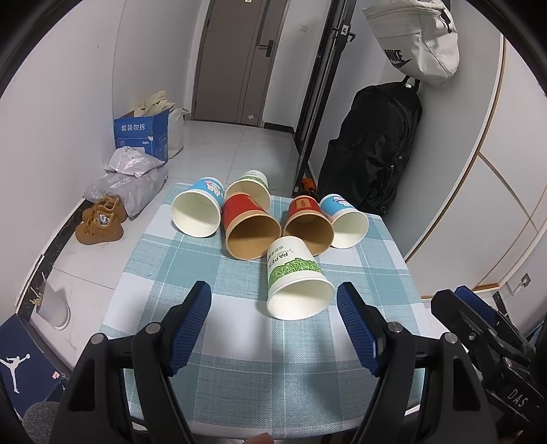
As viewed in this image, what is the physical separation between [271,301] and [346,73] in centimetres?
118.3

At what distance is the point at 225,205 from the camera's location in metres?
0.29

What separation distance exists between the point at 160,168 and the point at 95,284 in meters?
0.71

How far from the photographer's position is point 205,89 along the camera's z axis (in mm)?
1863

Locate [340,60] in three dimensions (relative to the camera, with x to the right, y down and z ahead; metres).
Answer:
(0.403, -1.029, 0.897)

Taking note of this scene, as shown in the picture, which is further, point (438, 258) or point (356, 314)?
point (438, 258)

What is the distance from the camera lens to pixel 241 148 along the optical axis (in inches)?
64.74

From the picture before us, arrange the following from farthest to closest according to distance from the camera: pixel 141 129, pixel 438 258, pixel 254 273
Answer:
1. pixel 141 129
2. pixel 438 258
3. pixel 254 273

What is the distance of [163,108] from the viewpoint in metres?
1.00

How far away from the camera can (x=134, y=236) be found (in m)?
0.76

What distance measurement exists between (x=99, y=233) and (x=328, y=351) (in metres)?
0.89

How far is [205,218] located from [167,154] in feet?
3.95

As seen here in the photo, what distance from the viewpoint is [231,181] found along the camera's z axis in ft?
3.98

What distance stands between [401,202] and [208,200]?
0.49m

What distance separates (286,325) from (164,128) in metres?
1.29

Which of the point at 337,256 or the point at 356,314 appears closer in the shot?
the point at 356,314

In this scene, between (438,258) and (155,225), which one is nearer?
(155,225)

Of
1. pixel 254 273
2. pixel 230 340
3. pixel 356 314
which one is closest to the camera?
pixel 356 314

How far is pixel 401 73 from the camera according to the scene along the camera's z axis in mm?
437

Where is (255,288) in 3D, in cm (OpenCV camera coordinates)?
(-2.0, 6.5, 24.5)

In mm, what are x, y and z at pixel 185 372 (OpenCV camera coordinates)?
(-81, 129, 152)

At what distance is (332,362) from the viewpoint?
0.19m

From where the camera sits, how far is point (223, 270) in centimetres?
25.3
